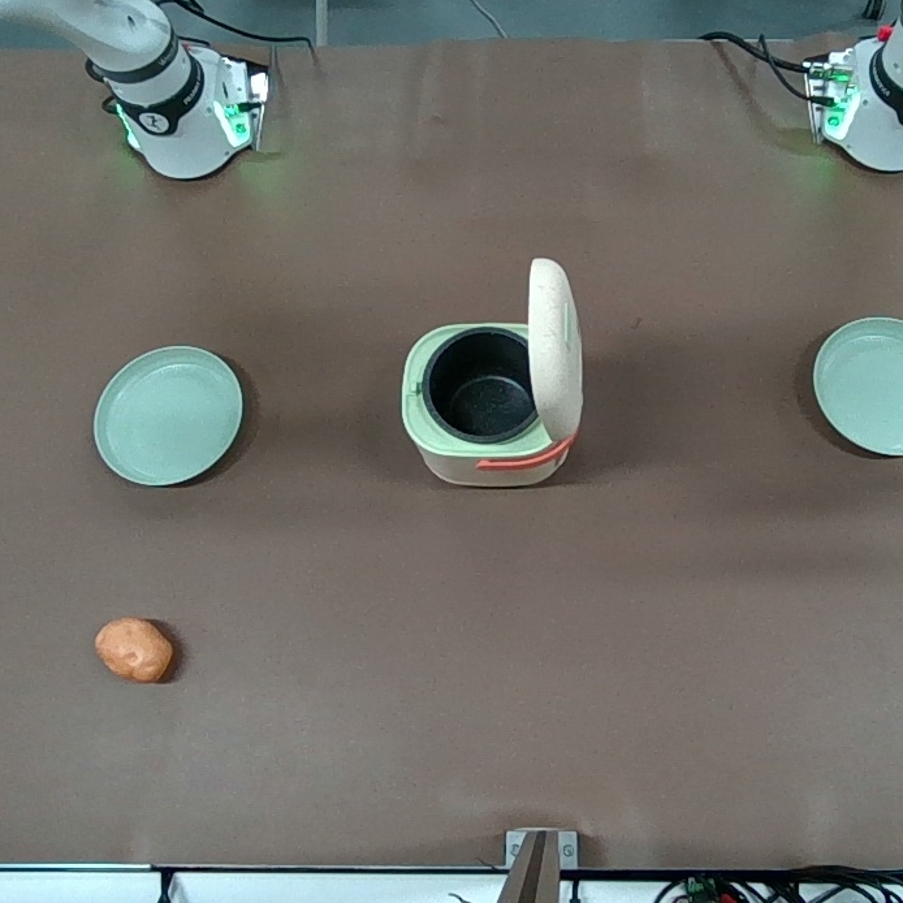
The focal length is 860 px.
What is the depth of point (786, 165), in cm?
129.1
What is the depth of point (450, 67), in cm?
134.9
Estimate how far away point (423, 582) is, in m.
1.078
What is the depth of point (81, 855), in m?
0.974
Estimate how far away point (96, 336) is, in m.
1.206
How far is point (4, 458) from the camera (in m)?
1.144
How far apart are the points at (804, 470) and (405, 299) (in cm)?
59.4
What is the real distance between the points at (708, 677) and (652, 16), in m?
2.058
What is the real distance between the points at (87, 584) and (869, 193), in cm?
120.5
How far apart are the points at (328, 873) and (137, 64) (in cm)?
101.3
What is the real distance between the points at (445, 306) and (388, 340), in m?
0.094
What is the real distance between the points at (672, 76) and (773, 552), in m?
0.765
